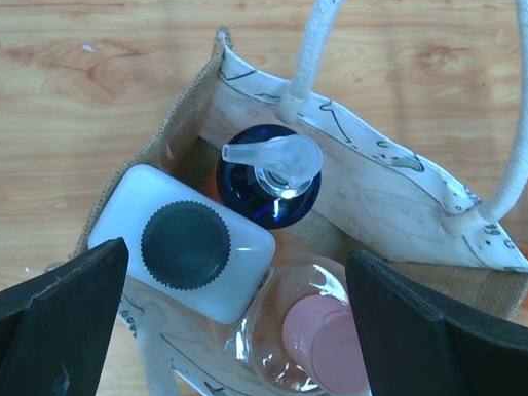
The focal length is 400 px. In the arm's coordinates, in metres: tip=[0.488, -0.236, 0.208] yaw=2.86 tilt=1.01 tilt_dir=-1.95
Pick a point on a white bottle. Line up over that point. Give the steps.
White bottle: pixel (200, 252)
Going straight down, the gripper lands at: (233, 254)
Error right in the image ≈ -0.013 m
Error up in the image ≈ 0.001 m
Image right, in the arm's axes = (cos(yaw), sin(yaw)) = (cos(2.86), sin(2.86)) = (-0.961, 0.278)
Image up, in the arm's axes = (-sin(yaw), cos(yaw)) = (-0.278, -0.961)
Move = error right × image right + error up × image up = -0.013 × (-0.961, 0.278) + 0.001 × (-0.278, -0.961) = (0.012, -0.005) m
New position = tip + move = (0.488, -0.236) + (0.012, -0.005) = (0.500, -0.241) m
Distance to move = √(0.012² + (-0.005)²) = 0.013 m
Lined up before the move (within 0.02 m)? 0.013 < 0.02, so yes
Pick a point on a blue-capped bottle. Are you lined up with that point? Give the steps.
Blue-capped bottle: pixel (268, 175)
Going straight down, the gripper lands at: (233, 254)
Error right in the image ≈ 0.016 m
Error up in the image ≈ 0.034 m
Image right, in the arm's axes = (cos(yaw), sin(yaw)) = (cos(2.86), sin(2.86)) = (-0.961, 0.278)
Image up, in the arm's axes = (-sin(yaw), cos(yaw)) = (-0.278, -0.961)
Move = error right × image right + error up × image up = 0.016 × (-0.961, 0.278) + 0.034 × (-0.278, -0.961) = (-0.025, -0.028) m
New position = tip + move = (0.488, -0.236) + (-0.025, -0.028) = (0.463, -0.264) m
Distance to move = √((-0.025)² + (-0.028)²) = 0.038 m
Lined up (within 0.02 m)? 0.038 ≥ 0.02, so no
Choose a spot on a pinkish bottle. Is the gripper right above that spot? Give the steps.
Pinkish bottle: pixel (296, 337)
Going straight down, the gripper lands at: (233, 254)
Error right in the image ≈ 0.024 m
Error up in the image ≈ -0.030 m
Image right, in the arm's axes = (cos(yaw), sin(yaw)) = (cos(2.86), sin(2.86)) = (-0.961, 0.278)
Image up, in the arm's axes = (-sin(yaw), cos(yaw)) = (-0.278, -0.961)
Move = error right × image right + error up × image up = 0.024 × (-0.961, 0.278) + (-0.030) × (-0.278, -0.961) = (-0.015, 0.036) m
New position = tip + move = (0.488, -0.236) + (-0.015, 0.036) = (0.473, -0.200) m
Distance to move = √((-0.015)² + 0.036²) = 0.039 m
Lined up (within 0.02 m)? 0.039 ≥ 0.02, so no
